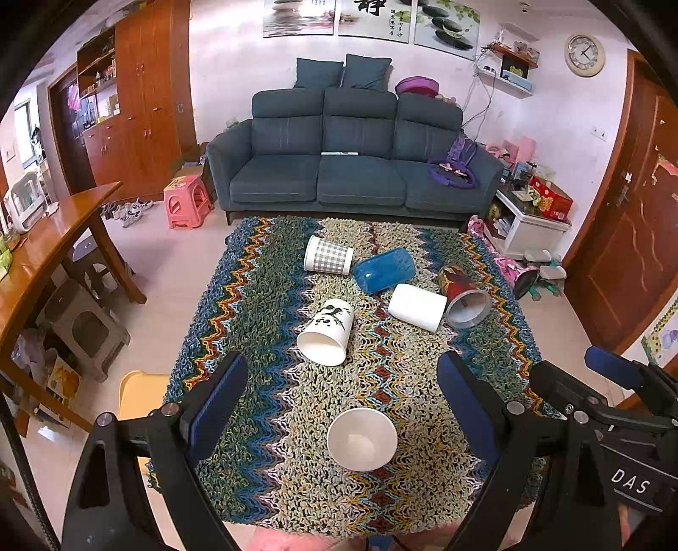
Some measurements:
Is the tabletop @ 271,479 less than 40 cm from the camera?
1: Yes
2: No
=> 1
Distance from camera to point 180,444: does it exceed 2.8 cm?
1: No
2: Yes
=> 2
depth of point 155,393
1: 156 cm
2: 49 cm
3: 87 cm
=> 2
